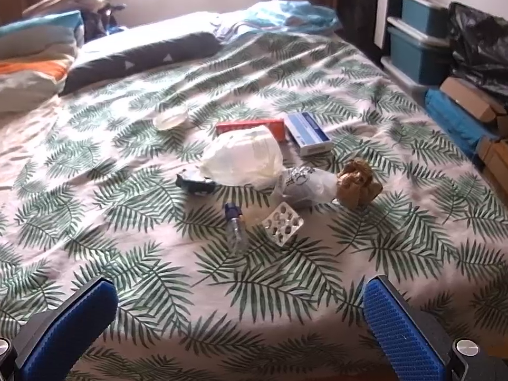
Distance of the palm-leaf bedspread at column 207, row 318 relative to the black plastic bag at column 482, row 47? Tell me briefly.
They're about 1.481 m apart.
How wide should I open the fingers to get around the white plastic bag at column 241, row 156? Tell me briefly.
It's about 0.093 m across.
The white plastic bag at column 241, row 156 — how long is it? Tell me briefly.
My estimate is 0.138 m.
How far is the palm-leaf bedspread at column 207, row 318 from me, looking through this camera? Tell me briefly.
About 0.400 m.
